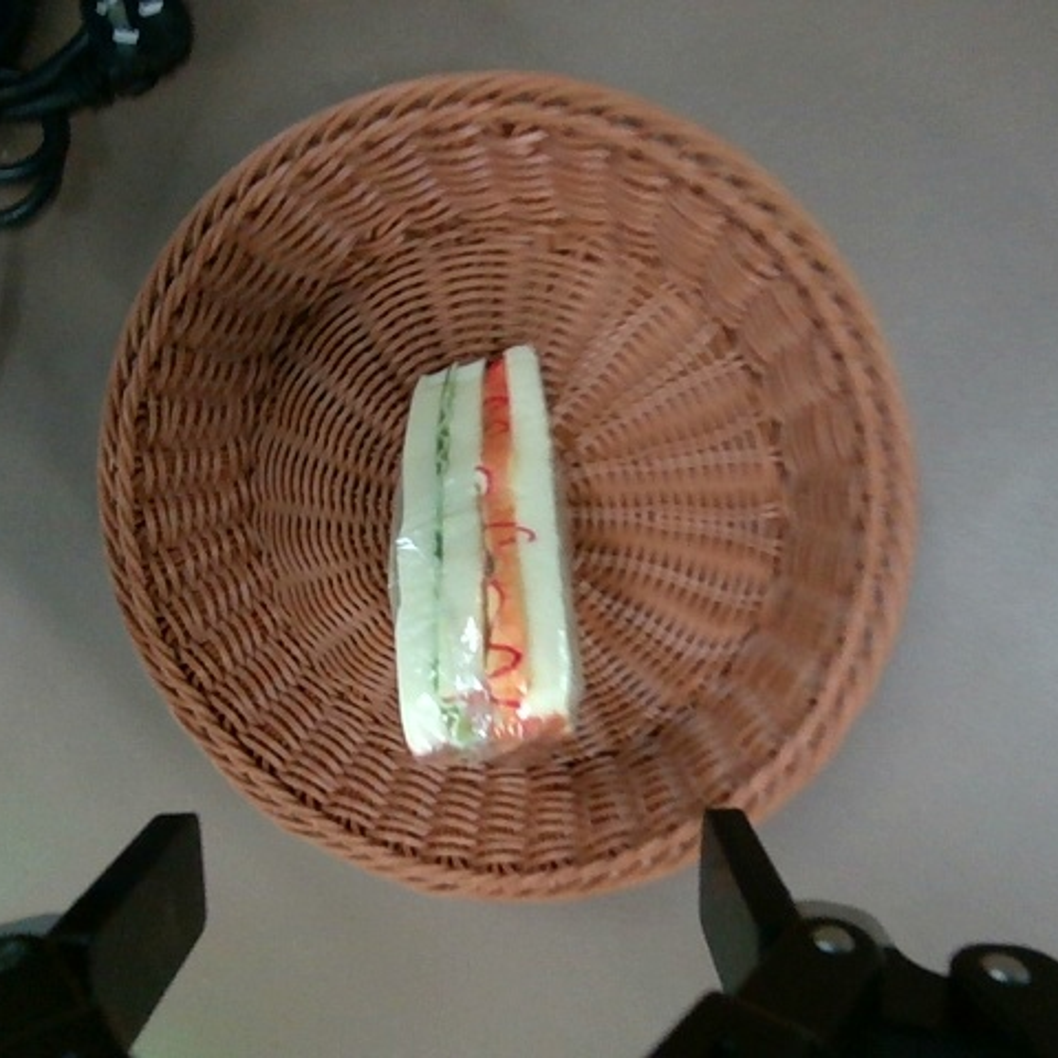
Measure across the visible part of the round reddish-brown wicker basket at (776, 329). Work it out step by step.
Real span ≈ 28.8 cm
Opposite edges: (168, 696), (844, 273)
Span in pixels = √((844 - 168)² + (696 - 273)²) = 797 px
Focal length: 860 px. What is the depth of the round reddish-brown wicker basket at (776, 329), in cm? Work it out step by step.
Distance from the camera = focal length · real span / span in pixels = 860 · 28.8 / 797 = 31.1 cm
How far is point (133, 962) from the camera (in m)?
0.120
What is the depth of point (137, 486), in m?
0.324
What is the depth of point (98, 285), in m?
0.371
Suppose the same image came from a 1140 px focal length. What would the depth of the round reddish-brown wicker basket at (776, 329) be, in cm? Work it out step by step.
Distance from the camera = focal length · real span / span in pixels = 1140 · 28.8 / 797 = 41.2 cm
